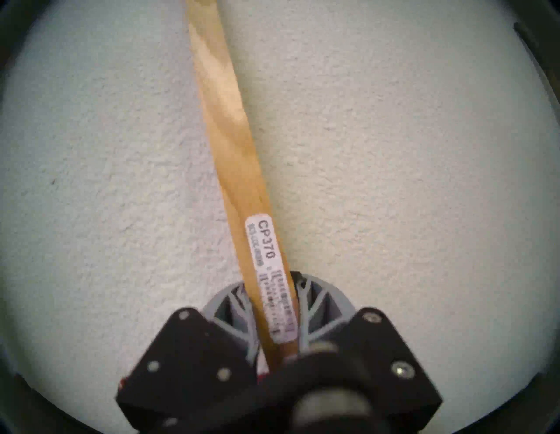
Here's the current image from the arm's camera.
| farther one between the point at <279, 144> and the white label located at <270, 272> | The point at <279, 144> |
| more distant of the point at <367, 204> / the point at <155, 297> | The point at <367, 204> |
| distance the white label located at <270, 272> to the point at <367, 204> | 0.091m |
